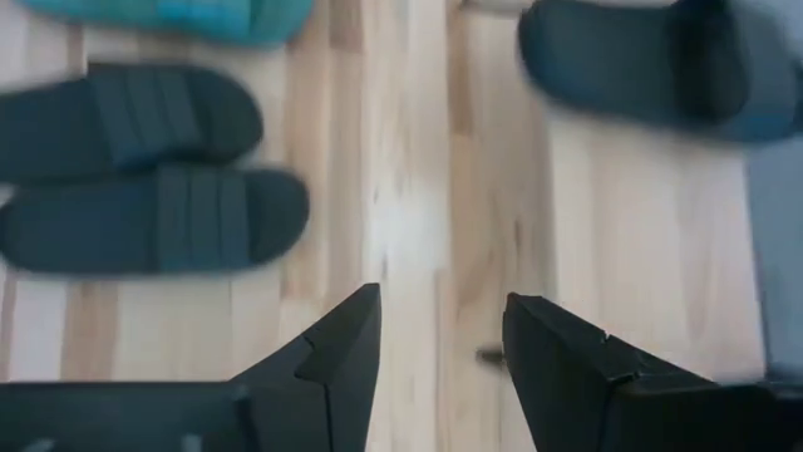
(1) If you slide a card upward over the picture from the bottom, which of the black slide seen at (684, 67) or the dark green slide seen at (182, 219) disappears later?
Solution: the black slide
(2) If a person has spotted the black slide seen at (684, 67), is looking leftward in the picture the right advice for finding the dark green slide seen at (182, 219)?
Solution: yes
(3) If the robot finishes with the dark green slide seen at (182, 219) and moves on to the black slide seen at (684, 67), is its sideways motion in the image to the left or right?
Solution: right
